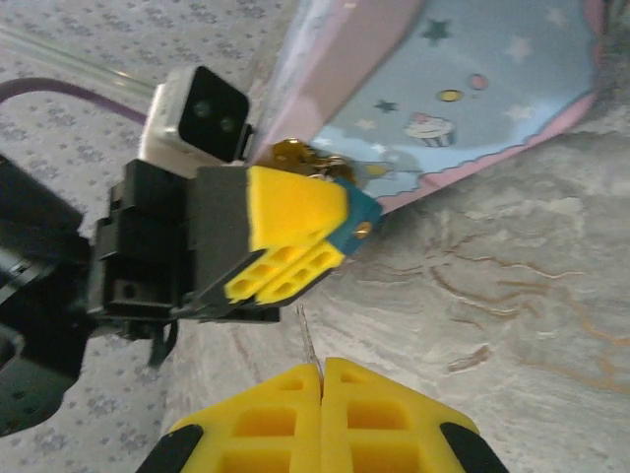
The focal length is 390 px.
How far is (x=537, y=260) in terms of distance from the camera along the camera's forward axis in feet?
0.493

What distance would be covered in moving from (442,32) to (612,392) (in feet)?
0.396

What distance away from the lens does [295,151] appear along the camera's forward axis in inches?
6.26

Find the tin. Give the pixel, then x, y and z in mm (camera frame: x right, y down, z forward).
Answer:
(492, 89), at (55, -46, 119)

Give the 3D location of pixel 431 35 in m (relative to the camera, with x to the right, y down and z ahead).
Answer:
(0.031, -0.054, 0.103)

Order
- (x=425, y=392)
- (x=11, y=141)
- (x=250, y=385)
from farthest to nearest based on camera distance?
(x=11, y=141) → (x=250, y=385) → (x=425, y=392)

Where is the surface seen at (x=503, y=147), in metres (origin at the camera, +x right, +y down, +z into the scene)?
(0.072, -0.034, 0.147)

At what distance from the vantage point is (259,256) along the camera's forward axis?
0.145 meters

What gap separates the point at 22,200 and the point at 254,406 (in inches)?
7.34

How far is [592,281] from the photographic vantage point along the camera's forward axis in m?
0.131

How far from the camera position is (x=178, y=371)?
640 mm

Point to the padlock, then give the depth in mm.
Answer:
[360,210], 149 mm

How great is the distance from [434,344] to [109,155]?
0.805 metres

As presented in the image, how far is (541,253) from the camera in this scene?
149 millimetres

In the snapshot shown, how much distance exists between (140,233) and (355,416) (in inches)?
5.10

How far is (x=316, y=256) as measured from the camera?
16.9 cm

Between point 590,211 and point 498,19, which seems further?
point 590,211

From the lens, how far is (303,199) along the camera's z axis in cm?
14.8

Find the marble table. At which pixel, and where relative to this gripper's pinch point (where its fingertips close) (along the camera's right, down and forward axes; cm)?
(472, 296), offset (7.0, -0.9, 7.9)
